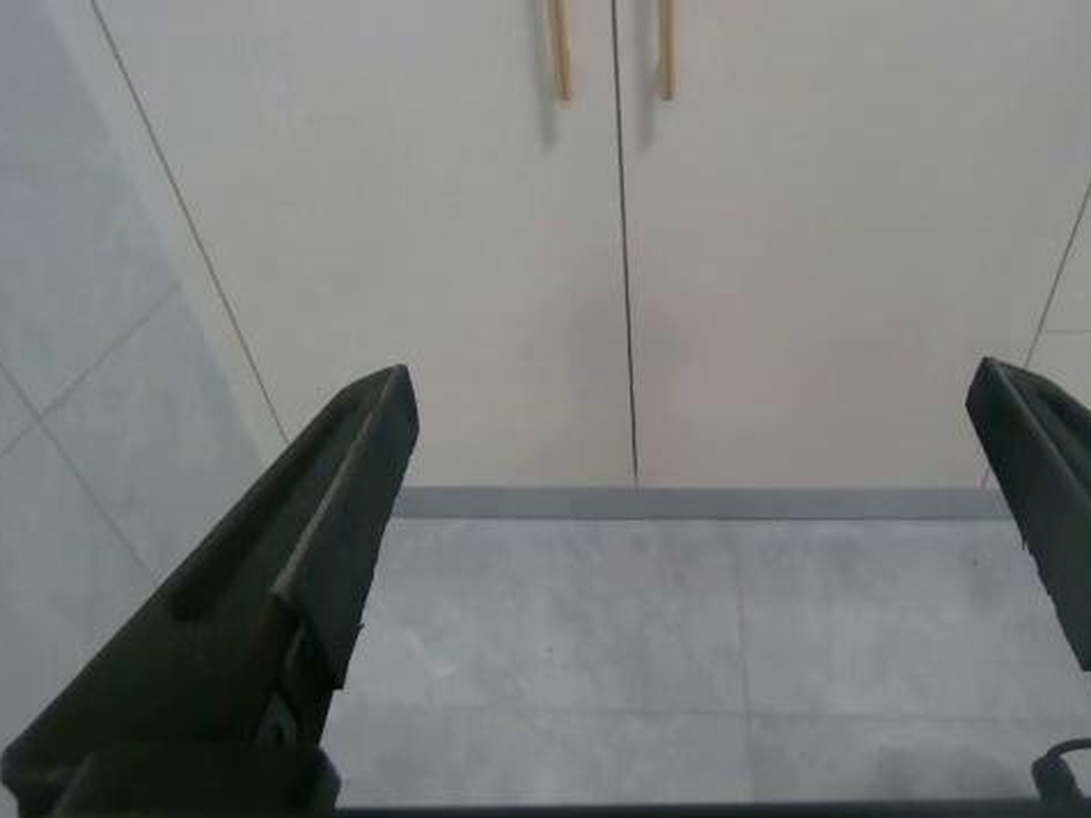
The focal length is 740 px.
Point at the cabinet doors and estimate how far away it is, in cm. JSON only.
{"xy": [830, 230], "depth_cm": 67.8}
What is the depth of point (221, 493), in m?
0.790
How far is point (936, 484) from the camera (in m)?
0.899
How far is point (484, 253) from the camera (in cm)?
70.1
